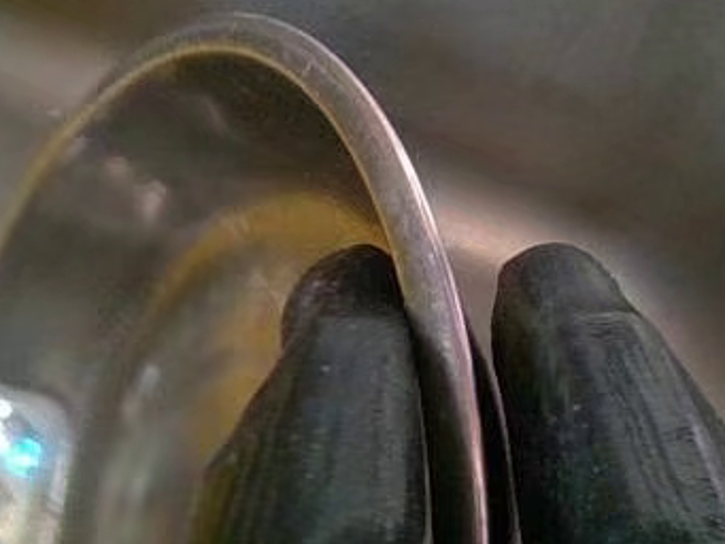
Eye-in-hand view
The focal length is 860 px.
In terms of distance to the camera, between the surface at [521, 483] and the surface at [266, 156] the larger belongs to the surface at [266, 156].
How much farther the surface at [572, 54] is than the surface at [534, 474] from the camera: 18.9 cm.
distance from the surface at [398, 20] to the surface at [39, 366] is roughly 14.9 cm
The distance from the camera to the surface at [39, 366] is 19.6 cm.
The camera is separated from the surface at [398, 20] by 26.4 cm.
